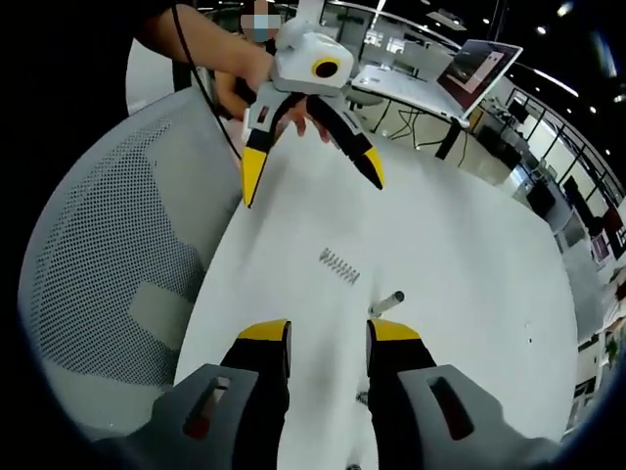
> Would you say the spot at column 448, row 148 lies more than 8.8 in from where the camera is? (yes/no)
yes
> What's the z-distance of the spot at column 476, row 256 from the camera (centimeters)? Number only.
30.5
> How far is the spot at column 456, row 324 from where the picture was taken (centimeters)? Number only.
22.3
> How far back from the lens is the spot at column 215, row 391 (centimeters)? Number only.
4.6
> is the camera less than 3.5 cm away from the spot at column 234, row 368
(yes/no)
no
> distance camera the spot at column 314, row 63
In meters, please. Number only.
0.143
